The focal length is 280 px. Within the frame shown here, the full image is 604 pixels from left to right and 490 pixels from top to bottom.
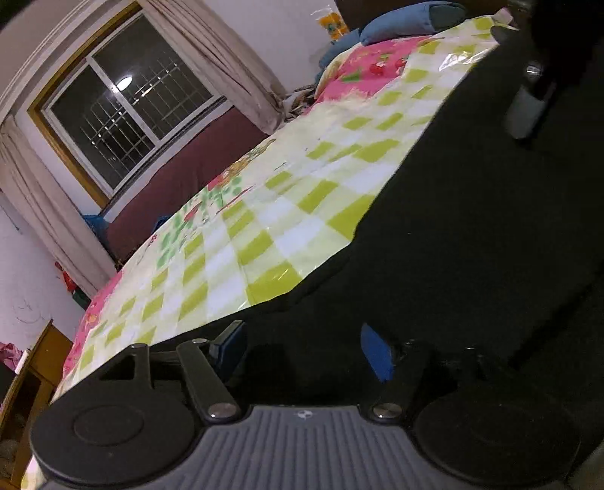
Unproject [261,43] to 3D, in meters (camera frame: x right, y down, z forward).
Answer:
(-0.394, -1.902, 1.953)

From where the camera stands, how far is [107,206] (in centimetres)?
219.4

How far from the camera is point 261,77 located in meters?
1.946

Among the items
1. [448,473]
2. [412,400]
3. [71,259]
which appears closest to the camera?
[448,473]

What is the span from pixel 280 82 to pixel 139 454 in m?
2.574

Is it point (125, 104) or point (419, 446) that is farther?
point (125, 104)

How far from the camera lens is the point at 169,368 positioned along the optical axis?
0.083 metres

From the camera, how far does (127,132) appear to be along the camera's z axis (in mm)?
2236

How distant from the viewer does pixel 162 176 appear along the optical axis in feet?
6.208

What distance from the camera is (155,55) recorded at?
205.9 centimetres

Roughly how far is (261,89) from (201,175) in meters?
0.848

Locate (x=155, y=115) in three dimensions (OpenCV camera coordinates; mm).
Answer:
(-1497, -1423, 2272)

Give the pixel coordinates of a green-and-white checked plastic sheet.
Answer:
(264, 225)

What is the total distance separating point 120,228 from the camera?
199.9cm

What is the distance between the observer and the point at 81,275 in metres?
1.962

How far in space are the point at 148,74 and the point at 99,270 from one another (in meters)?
2.003

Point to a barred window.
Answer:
(125, 109)

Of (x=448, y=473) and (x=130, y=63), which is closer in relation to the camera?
(x=448, y=473)

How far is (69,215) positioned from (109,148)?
82.1 centimetres
